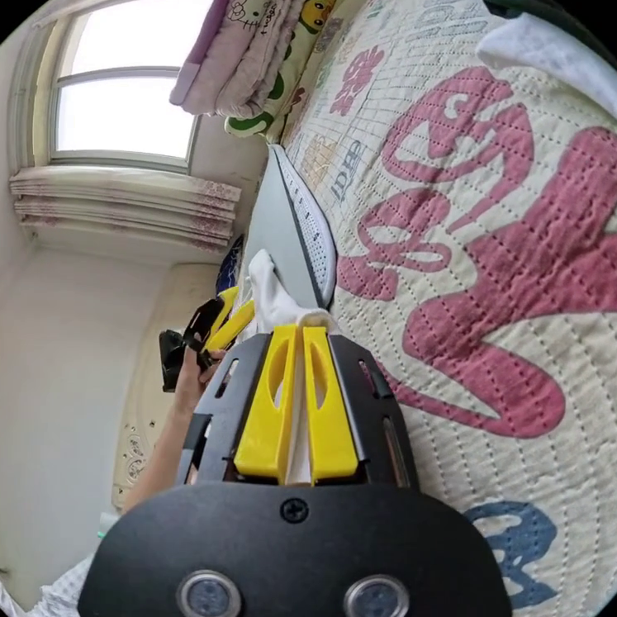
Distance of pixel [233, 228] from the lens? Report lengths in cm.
Maybe 197.2 cm.
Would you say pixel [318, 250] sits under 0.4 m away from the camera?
Yes.
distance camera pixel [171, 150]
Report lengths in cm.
The depth is 159.8 cm.
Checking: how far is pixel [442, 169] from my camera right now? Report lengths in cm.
Roughly 12.6 cm.
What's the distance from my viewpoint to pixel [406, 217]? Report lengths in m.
Estimated at 0.159 m.
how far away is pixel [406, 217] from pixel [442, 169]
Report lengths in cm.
Somewhere around 4.4 cm.
